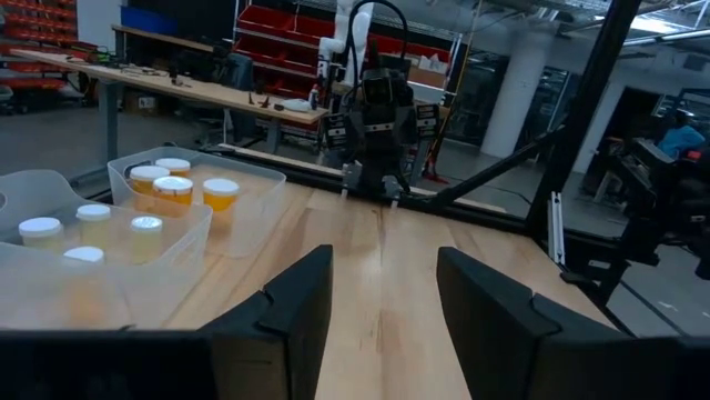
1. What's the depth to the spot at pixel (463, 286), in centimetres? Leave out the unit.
8.5
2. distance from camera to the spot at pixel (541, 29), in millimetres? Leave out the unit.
4709
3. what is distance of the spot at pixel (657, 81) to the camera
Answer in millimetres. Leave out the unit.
4616
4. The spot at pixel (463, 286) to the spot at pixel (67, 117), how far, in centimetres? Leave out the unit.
461.0
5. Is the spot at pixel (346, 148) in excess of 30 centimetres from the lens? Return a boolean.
True
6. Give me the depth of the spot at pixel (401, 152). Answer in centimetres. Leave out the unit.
72.6
